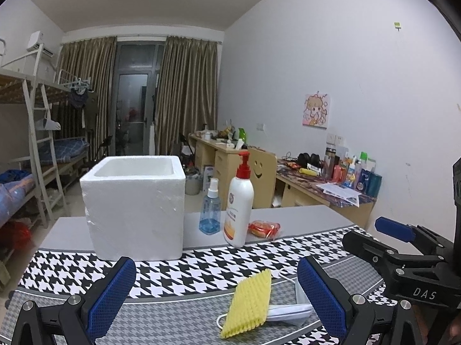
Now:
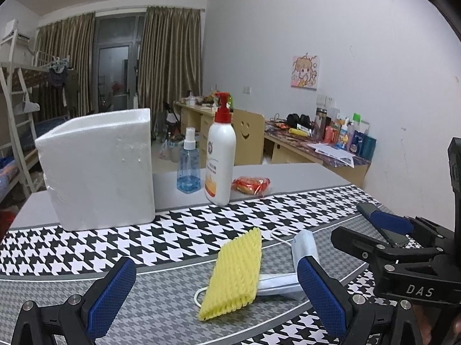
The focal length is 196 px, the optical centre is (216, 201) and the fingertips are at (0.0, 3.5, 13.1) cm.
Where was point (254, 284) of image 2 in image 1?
[265, 310]
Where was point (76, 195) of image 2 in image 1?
[115, 231]
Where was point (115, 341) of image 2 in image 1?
out of view
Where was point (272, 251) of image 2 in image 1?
[279, 287]
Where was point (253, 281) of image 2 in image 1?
[265, 308]
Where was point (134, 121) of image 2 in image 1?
[172, 176]
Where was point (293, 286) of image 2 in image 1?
[294, 314]
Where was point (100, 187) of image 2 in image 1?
[137, 227]
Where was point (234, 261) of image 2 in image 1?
[249, 293]
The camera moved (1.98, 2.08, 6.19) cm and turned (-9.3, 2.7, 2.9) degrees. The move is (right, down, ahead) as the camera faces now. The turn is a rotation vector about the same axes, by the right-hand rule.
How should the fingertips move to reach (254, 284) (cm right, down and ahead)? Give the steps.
Match in image 1: (265, 310)
Lens distortion: too large to triangulate
Depth by eye ≈ 14.7 cm
Right of the camera ≈ 3.1 cm
Down from the camera ≈ 6.7 cm
From the fingertips = (right, down, depth) - fingertips = (3.1, 6.7, 14.7) - (0.0, 3.5, 13.1) = (3.1, 3.2, 1.6) cm
Between the fingers? no
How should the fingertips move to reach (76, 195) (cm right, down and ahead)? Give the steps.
Match in image 1: (115, 231)
Lens distortion: too large to triangulate
Depth by eye ≈ 22.8 cm
Right of the camera ≈ -19.9 cm
Down from the camera ≈ -0.8 cm
From the fingertips = (right, down, depth) - fingertips = (-19.9, -0.8, 22.8) - (0.0, 3.5, 13.1) = (-19.9, -4.3, 9.7) cm
Between the fingers? no
